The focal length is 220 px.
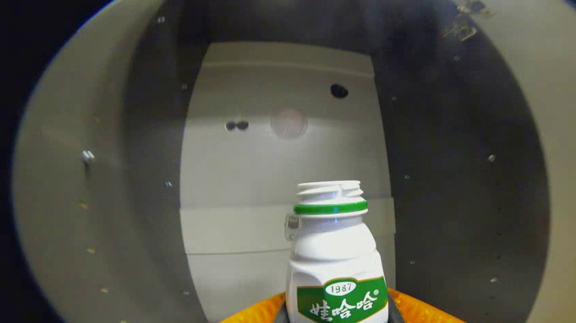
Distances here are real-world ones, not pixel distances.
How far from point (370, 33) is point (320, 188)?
418 millimetres

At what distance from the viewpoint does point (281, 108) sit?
376 mm

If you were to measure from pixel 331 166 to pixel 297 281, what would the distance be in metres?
0.283

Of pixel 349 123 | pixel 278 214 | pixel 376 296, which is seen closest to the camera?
pixel 376 296

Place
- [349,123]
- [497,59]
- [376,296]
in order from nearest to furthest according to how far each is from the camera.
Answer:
[376,296] < [497,59] < [349,123]

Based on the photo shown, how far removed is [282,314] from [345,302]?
43 millimetres

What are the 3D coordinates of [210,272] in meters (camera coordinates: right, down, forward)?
(-0.130, 0.184, 0.283)

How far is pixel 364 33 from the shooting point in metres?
0.347

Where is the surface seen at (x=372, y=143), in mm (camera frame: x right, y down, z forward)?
(153, -40, 379)

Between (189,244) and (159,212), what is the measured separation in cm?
9.7

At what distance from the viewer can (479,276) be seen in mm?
144

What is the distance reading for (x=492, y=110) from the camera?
6.01 inches

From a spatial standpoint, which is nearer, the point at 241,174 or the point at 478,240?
the point at 478,240

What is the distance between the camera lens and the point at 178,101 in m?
0.298

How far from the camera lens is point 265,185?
33.5 centimetres

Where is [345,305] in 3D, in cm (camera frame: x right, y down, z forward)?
(2.2, 7.1, 7.4)

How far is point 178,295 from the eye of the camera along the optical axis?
0.208m

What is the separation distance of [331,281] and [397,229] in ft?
1.029

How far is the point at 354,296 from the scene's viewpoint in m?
0.075

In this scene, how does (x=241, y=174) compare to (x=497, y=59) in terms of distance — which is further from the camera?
(x=241, y=174)

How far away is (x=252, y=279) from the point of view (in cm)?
28.9

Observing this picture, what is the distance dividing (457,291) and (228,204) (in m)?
0.359

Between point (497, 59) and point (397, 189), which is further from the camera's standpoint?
point (397, 189)
